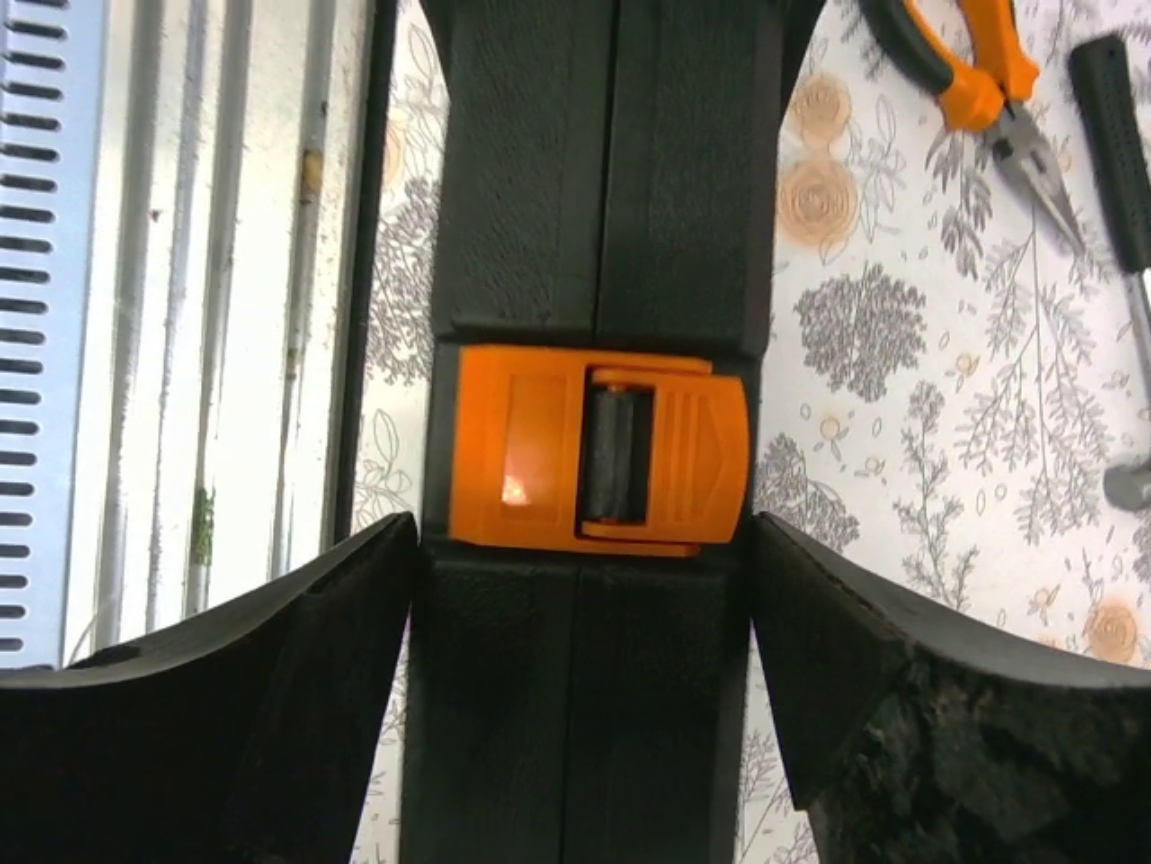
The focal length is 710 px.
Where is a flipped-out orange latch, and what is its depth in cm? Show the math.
Position in the image: (522, 454)
Opposite edges: (455, 442), (749, 461)
Apparent span = √((749 - 455)² + (461 - 442)²) = 295 px
Physical span ≈ 5.5 cm
Depth = focal length · physical span / apparent span = 710 · 5.5 / 295 = 13.2 cm
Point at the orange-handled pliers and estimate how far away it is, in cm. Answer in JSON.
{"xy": [981, 98], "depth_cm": 29.4}
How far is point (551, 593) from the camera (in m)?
0.133
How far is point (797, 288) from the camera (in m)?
0.303
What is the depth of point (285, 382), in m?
0.270
